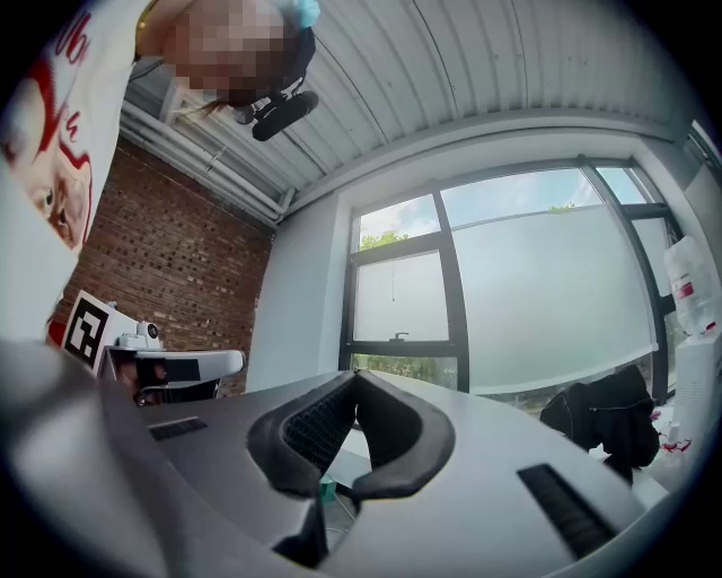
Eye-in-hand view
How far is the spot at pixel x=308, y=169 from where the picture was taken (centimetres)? I'd say 180.0 centimetres.
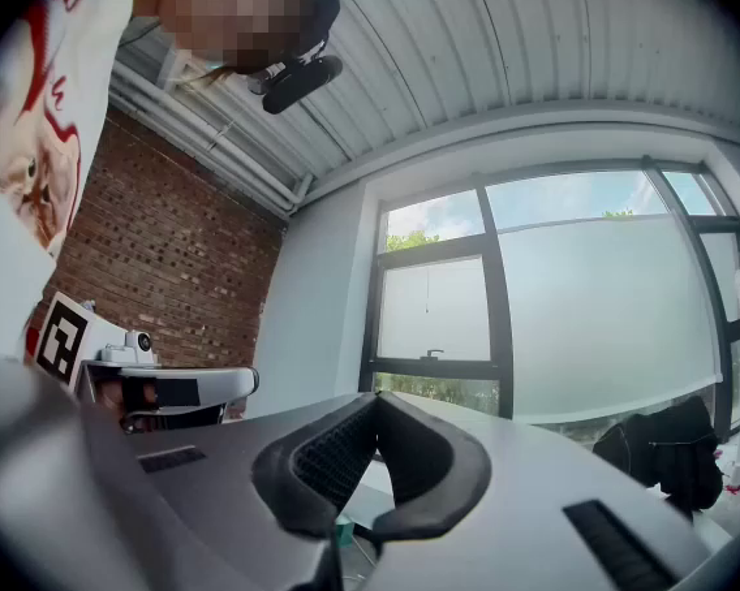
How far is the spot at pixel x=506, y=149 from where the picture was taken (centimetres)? I'd say 112.0 centimetres.
